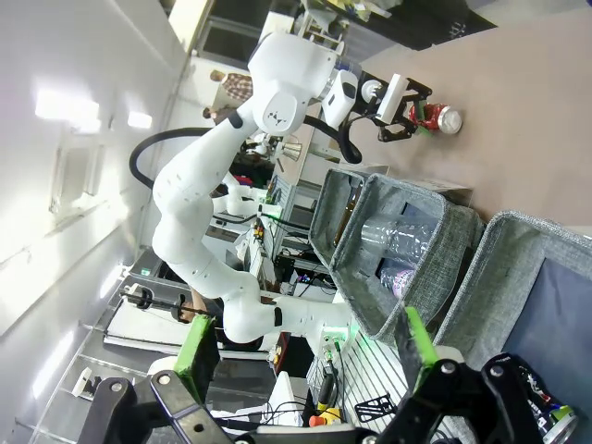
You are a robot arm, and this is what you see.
Along the camera's viewing axis, point [303, 214] is 8.2 feet out.
Relative to the camera, point [124, 150] sits at a depth of 12.3 feet.
Point [134, 328] is at a depth of 11.3 feet.
